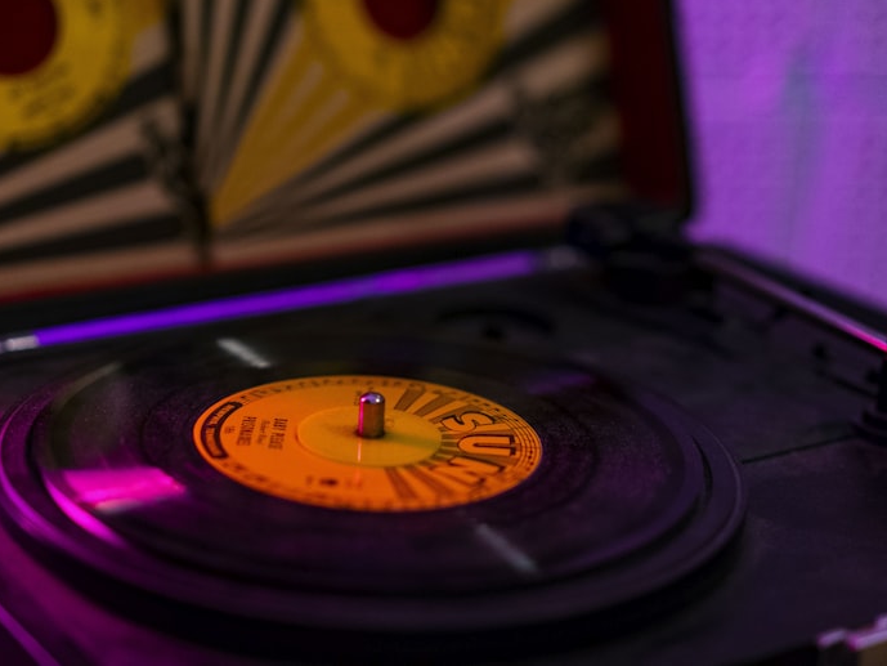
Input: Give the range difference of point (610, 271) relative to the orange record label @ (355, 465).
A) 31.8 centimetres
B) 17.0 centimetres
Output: B)
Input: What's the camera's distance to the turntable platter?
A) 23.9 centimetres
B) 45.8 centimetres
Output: B)
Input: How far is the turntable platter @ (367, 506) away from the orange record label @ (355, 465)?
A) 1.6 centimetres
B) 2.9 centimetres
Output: B)
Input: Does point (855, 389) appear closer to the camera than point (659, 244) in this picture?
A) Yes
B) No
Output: A)
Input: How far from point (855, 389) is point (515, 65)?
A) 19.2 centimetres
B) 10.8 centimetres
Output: A)
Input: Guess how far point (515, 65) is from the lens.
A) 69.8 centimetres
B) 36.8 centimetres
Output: A)
